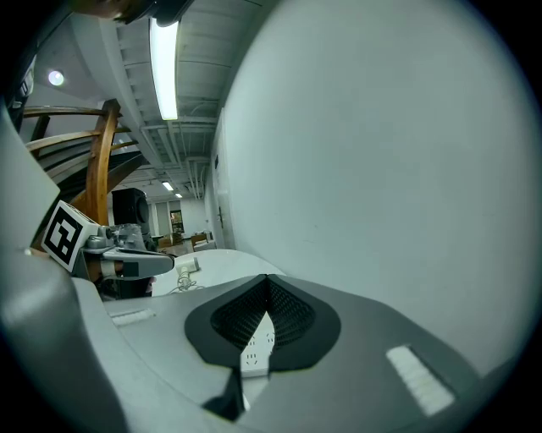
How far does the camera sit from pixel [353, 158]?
8.8 inches
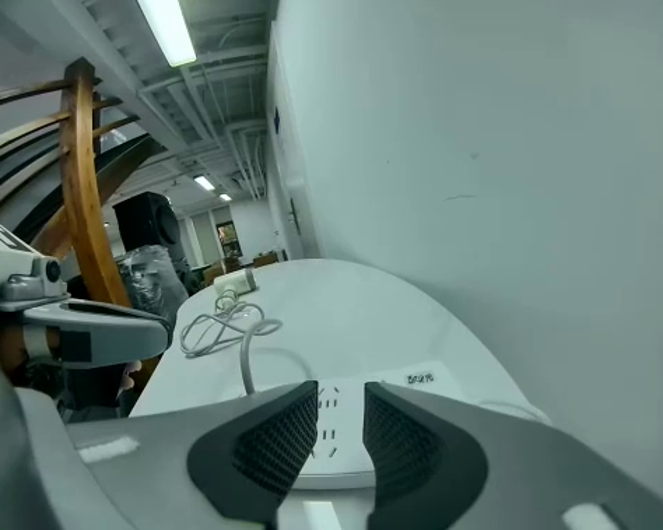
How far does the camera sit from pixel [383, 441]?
2.9 inches
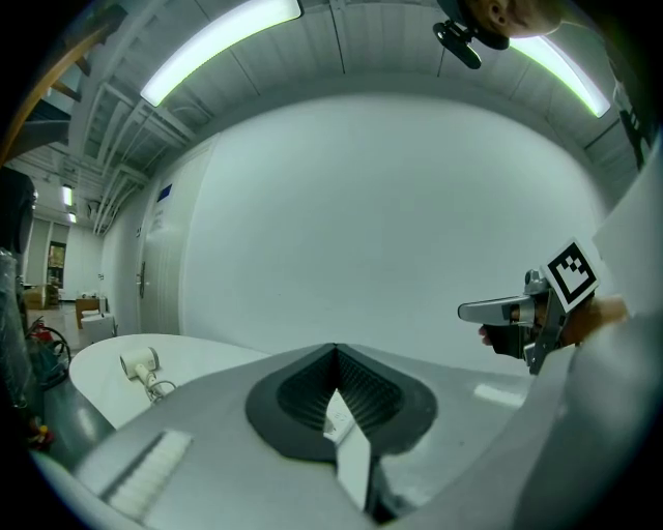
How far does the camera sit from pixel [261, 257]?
23.5 inches
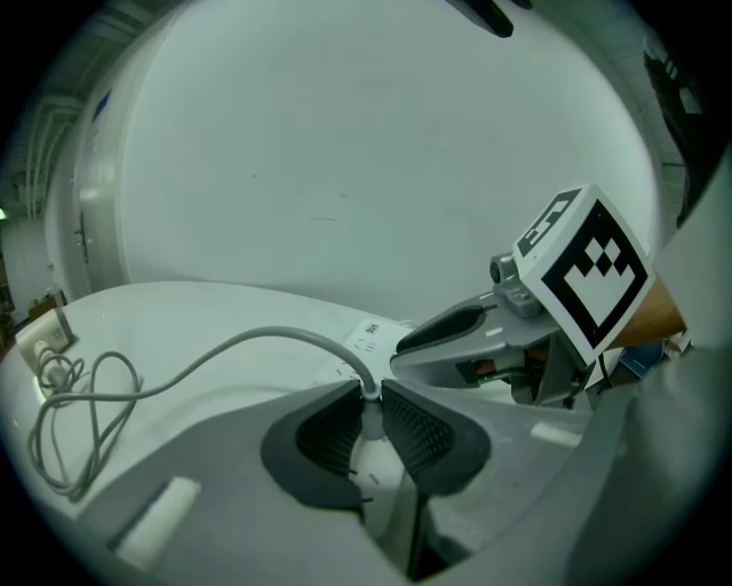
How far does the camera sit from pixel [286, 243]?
13.3 inches
